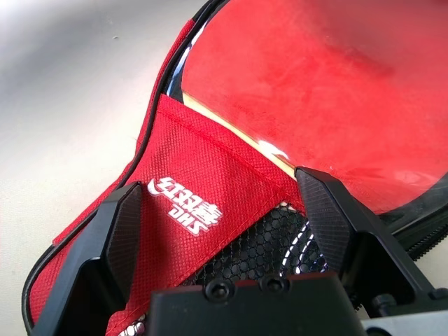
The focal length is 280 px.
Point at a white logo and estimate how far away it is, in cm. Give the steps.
Position in the image: (194, 213)
Edge pixels: (148, 185), (213, 225)
Size in pixels = √((213 − 148)² + (225 − 185)²) = 76 px
Physical size ≈ 3.8 cm
Depth = focal length × physical size / size in pixels = 280 × 3.8 / 76 = 14.0 cm
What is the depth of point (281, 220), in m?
0.131
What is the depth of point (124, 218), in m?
0.103
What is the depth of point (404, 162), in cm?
13.4
